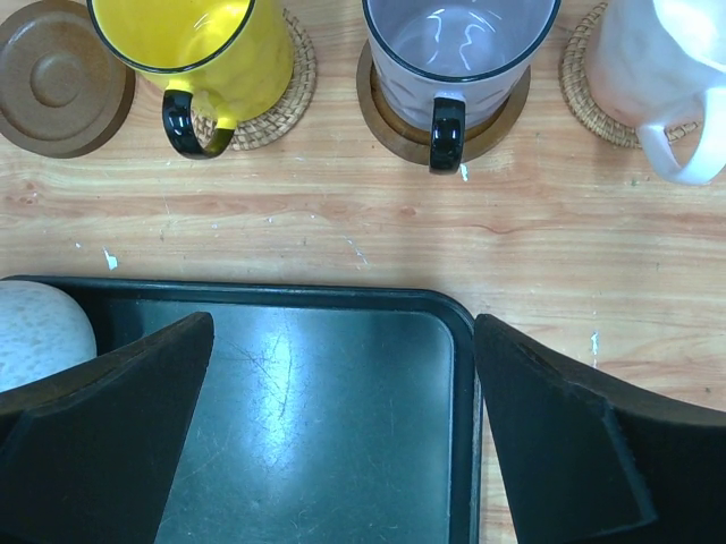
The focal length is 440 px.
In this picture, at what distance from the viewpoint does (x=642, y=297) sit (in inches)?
10.74

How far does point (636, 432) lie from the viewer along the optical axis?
0.06 m

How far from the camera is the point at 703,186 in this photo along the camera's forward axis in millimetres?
270

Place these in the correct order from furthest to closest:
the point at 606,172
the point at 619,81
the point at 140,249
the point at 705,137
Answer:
the point at 140,249, the point at 606,172, the point at 619,81, the point at 705,137

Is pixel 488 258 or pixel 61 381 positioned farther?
pixel 488 258

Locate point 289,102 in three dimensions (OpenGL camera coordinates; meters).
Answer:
(-0.047, 0.112, -0.294)

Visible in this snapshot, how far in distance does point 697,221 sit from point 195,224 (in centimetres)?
32.5

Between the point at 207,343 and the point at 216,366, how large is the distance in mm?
165

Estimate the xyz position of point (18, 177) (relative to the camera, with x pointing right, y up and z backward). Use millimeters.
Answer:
(-251, 68, -321)

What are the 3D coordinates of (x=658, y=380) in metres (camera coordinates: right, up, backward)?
(0.185, -0.069, -0.271)

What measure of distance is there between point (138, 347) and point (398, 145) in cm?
21.6

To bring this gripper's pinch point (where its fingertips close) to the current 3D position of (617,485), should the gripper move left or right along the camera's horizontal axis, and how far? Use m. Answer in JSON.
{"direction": "right", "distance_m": 0.047}

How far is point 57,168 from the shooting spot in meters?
0.32

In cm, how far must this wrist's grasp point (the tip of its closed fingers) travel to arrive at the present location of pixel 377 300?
12.6

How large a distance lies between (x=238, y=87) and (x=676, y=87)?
0.720 ft

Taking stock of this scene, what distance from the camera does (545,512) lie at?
95 mm

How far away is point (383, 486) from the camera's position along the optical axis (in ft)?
0.94

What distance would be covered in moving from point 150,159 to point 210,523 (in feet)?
0.84

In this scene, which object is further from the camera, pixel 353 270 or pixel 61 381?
pixel 353 270

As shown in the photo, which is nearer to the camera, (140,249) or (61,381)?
(61,381)

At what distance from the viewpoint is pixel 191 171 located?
0.31m

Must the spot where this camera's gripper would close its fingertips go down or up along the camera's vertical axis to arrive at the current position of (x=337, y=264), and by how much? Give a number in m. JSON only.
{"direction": "up", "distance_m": 0.023}

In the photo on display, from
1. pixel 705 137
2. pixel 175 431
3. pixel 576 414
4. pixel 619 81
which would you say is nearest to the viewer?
pixel 576 414

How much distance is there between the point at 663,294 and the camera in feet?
0.89

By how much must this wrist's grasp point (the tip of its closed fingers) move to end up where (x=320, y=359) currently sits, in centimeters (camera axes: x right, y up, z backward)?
(-2.0, -4.0, -14.3)

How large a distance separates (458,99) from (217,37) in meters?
0.18

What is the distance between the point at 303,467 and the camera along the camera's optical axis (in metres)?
0.29
